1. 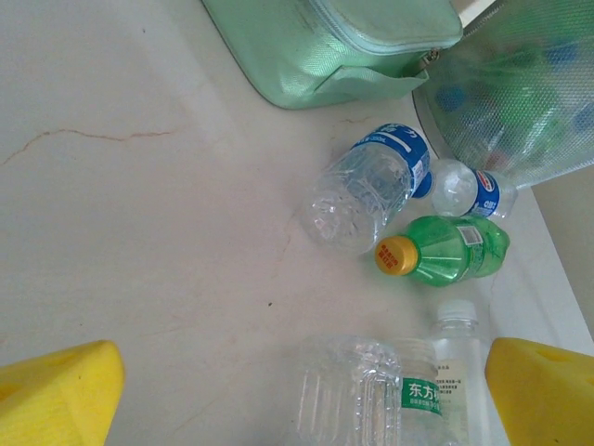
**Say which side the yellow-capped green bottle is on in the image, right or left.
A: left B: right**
B

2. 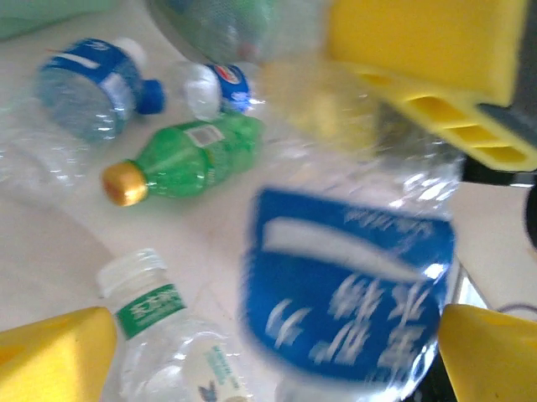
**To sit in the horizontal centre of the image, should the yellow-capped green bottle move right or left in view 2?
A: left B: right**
B

